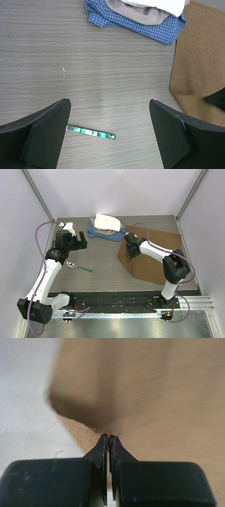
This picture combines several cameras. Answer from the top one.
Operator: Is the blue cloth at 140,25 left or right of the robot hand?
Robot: right
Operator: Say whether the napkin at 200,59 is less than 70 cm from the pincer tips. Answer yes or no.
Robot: yes
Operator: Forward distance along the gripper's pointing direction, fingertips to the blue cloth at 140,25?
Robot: 306 mm
